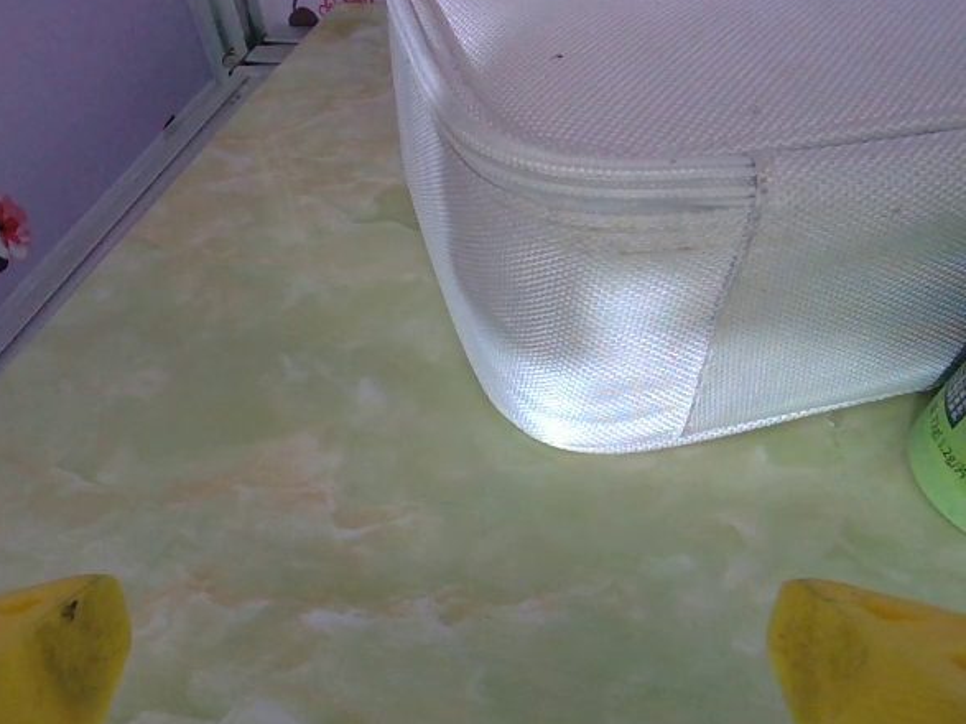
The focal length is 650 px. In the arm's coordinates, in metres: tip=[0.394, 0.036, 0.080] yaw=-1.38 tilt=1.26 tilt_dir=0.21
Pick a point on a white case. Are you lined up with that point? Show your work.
White case: at (655, 222)
Where the gripper would land if lowered straight down: (467, 705)
Error right in the picture ≈ 0.041 m
Error up in the picture ≈ 0.062 m
Picture right, in the arm's axes = (cos(yaw), sin(yaw)) = (cos(-1.38), sin(-1.38)) = (0.190, -0.982)
Picture up, in the arm's axes = (-sin(yaw), cos(yaw)) = (0.982, 0.190)
Move = error right × picture right + error up × picture up = 0.041 × (0.190, -0.982) + 0.062 × (0.982, 0.190) = (0.069, -0.028) m
Goal = tip + move = (0.394, 0.036) + (0.069, -0.028) = (0.463, 0.008) m
Distance to move = √(0.069² + (-0.028)²) = 0.074 m
Lined up (within 0.02 m)? 0.074 ≥ 0.02, so no
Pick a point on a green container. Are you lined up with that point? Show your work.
Green container: at (947, 450)
Where the gripper would land if lowered straight down: (467, 705)
Error right in the picture ≈ 0.119 m
Error up in the picture ≈ 0.050 m
Picture right, in the arm's axes = (cos(yaw), sin(yaw)) = (cos(-1.38), sin(-1.38)) = (0.190, -0.982)
Picture up, in the arm's axes = (-sin(yaw), cos(yaw)) = (0.982, 0.190)
Move = error right × picture right + error up × picture up = 0.119 × (0.190, -0.982) + 0.050 × (0.982, 0.190) = (0.072, -0.107) m
Goal = tip + move = (0.394, 0.036) + (0.072, -0.107) = (0.466, -0.071) m
Distance to move = √(0.072² + (-0.107)²) = 0.129 m
Lined up (within 0.02 m)? 0.129 ≥ 0.02, so no
